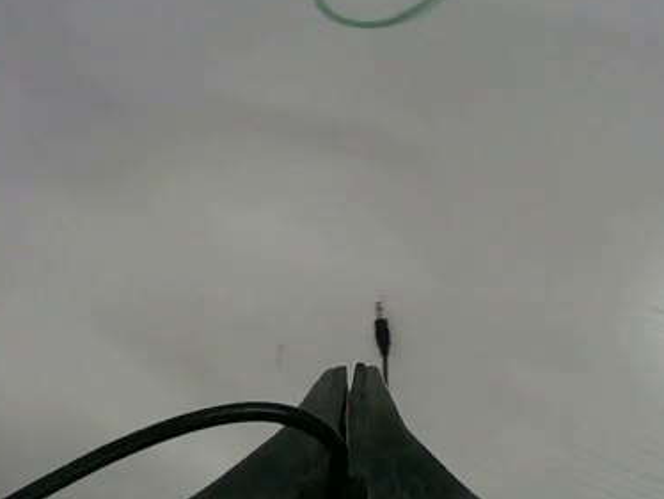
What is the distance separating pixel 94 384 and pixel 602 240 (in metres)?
0.325

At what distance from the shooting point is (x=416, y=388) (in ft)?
1.226

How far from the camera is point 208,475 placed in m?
0.408

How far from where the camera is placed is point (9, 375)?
0.492 metres

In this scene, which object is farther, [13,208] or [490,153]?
[13,208]

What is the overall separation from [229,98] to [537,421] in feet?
0.965

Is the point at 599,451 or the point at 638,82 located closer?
the point at 599,451

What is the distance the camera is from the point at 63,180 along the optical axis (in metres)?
0.529

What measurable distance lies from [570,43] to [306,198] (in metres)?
0.180

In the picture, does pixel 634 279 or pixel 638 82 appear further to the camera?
pixel 638 82

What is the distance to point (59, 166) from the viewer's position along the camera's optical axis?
0.535 m

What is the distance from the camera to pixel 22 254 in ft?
1.714

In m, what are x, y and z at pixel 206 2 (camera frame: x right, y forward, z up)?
(-0.090, 0.526, 0.178)

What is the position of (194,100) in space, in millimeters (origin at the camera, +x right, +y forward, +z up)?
(-95, 502, 103)

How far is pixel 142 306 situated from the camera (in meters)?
0.465

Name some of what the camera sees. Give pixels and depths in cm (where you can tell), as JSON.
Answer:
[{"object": "plug", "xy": [380, 327], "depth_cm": 39.2}, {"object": "thin black cable", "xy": [162, 434]}]

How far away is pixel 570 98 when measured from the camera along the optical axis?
0.390 meters

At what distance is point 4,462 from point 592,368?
0.381 metres
